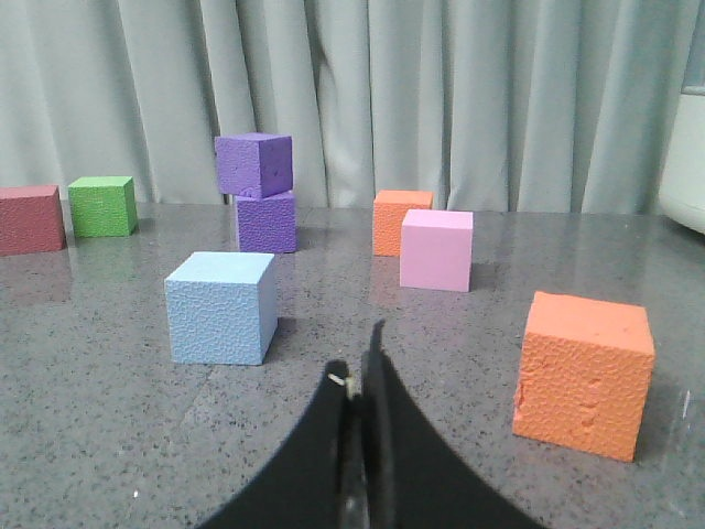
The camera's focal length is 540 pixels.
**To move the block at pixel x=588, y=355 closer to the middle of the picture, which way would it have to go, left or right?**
left

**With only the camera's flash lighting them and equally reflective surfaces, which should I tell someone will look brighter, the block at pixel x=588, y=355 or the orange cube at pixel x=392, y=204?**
the block

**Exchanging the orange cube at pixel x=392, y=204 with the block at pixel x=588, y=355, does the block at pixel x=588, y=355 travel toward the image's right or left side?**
left

